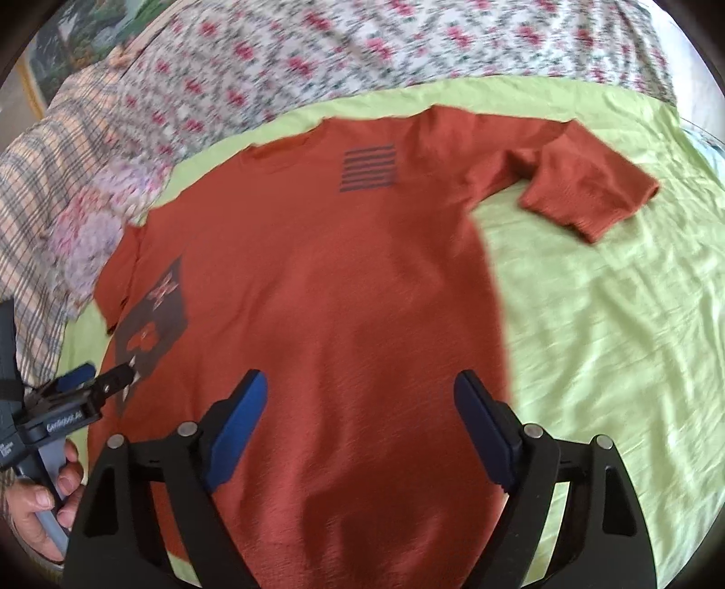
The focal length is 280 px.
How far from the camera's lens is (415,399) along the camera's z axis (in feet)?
0.51

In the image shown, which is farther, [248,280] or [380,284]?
[248,280]

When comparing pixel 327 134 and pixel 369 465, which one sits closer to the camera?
pixel 369 465

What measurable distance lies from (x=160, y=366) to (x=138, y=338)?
3.27 inches

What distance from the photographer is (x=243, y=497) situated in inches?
5.57

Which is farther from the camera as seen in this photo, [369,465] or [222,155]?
[222,155]

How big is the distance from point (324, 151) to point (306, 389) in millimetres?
324

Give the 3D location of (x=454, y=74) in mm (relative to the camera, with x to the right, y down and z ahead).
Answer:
(161, -390, 346)

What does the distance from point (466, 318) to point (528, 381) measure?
0.192 ft

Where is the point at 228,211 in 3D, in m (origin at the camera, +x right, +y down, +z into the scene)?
(-0.192, -0.127, 0.355)

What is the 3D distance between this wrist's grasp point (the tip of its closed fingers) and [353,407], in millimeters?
51

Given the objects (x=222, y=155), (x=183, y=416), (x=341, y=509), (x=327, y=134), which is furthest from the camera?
(x=222, y=155)

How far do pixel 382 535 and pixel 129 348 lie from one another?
0.35m

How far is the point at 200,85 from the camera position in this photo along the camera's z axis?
368 millimetres

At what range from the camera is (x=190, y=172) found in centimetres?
48.0

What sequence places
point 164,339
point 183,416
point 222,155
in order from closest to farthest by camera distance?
point 183,416
point 164,339
point 222,155

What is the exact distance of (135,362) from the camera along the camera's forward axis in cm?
24.4

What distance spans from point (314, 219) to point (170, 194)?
441 mm

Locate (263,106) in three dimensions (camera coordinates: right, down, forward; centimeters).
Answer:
(-19.7, -38.6, 43.5)

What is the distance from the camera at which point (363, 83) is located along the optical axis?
1.268ft

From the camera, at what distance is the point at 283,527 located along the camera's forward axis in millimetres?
127

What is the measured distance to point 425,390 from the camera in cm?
15.6

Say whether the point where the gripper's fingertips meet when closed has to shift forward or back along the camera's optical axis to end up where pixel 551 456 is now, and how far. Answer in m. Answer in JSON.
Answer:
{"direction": "back", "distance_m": 0.074}

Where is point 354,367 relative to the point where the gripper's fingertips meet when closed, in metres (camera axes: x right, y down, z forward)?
(-0.006, 0.010, 0.055)

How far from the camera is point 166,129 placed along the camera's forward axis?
0.45 meters

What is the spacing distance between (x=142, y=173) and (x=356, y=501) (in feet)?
2.61

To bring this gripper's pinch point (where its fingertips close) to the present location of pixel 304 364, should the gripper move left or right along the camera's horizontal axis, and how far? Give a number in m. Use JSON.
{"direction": "left", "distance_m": 0.042}
